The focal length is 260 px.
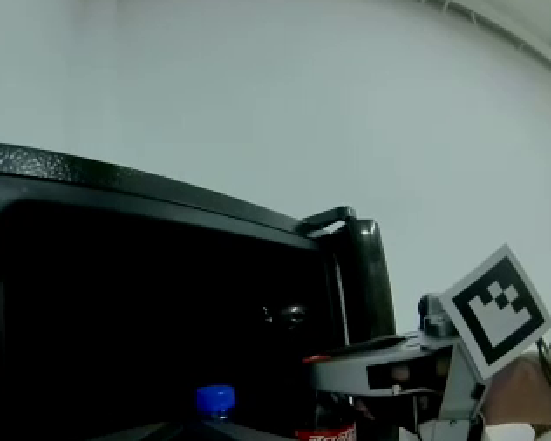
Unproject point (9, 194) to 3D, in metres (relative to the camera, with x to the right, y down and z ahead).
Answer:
(-0.117, -0.020, 0.082)

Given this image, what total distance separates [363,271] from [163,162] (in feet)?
2.128

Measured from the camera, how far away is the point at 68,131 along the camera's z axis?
66.2cm

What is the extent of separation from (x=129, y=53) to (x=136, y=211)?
1097 millimetres

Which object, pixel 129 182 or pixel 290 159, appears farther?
pixel 290 159

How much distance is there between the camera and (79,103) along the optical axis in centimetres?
71.2

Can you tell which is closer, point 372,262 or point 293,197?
point 372,262

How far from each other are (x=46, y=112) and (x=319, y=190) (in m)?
0.834

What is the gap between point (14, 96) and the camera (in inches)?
16.62

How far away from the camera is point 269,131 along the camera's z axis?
34.28 inches

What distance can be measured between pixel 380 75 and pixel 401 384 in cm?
122.8

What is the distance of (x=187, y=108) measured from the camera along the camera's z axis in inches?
32.91

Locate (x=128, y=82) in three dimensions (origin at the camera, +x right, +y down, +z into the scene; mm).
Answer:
(-477, -525, 830)

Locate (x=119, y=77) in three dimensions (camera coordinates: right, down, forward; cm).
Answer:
(-51.3, -55.8, 83.0)

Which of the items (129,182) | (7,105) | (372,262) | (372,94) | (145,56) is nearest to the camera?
(129,182)

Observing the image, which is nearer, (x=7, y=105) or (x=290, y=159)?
(x=7, y=105)

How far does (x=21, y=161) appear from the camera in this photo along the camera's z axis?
0.301 feet

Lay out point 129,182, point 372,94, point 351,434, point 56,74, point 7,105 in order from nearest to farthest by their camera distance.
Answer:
point 129,182 < point 351,434 < point 7,105 < point 56,74 < point 372,94

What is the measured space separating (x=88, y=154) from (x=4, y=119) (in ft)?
0.933

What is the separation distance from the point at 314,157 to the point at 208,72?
1.568ft

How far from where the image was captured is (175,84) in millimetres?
864

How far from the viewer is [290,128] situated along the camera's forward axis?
89.5 centimetres

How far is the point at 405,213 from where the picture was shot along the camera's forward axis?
901 mm
